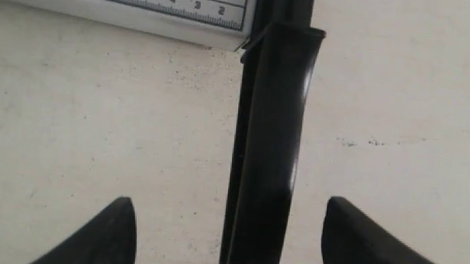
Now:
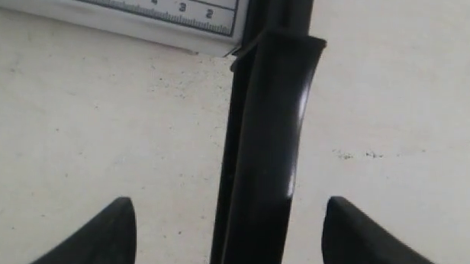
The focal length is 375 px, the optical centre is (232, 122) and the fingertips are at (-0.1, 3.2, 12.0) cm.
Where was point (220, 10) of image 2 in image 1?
[231, 7]
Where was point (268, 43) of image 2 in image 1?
[274, 35]
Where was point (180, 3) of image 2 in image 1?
[195, 1]
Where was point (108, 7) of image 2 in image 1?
[132, 5]
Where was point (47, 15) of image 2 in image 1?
[77, 14]
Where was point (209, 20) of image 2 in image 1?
[221, 16]
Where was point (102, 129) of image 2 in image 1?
[125, 117]
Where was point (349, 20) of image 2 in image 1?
[352, 16]
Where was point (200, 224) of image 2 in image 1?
[213, 206]
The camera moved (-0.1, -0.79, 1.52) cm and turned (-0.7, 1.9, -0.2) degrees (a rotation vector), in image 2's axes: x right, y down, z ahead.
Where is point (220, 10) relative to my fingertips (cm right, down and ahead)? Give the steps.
Same point in image 1: (231, 7)
Lens distortion: small
Without the rotation = (231, 7) rotated by (0.7, -1.9, 0.2) degrees = (219, 2)
Parallax in y = 2 - 10 = -8 px, too small to triangulate
Depth: about 14.2 cm
Right of the camera = (x - centre x) * depth / focal length = (220 - 232) * 14.2 / 375 = -0.5 cm
Down from the camera = (y - centre y) * depth / focal length = (10 - 122) * 14.2 / 375 = -4.2 cm
From the fingertips = (right, down, depth) - fingertips = (-0.5, -4.2, 14.2) - (-0.1, 3.2, 12.0) = (-0.4, -7.4, 2.2) cm
Would the fingertips close on that exact spot? no
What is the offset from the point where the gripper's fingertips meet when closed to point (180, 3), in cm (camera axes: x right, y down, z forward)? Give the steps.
Same point in image 1: (195, 1)
Lens distortion: small
Without the rotation = (195, 1) rotated by (0.7, -1.9, 0.2) degrees = (183, -5)
Parallax in y = -5 - 3 = -8 px, too small to triangulate
Depth: about 13.9 cm
Right of the camera = (x - centre x) * depth / focal length = (180 - 232) * 13.9 / 375 = -1.9 cm
Down from the camera = (y - centre y) * depth / focal length = (3 - 122) * 13.9 / 375 = -4.4 cm
From the fingertips = (right, down, depth) - fingertips = (-1.9, -4.4, 13.9) - (-0.1, 3.2, 12.0) = (-1.8, -7.6, 1.9) cm
Would the fingertips close on that exact spot? no
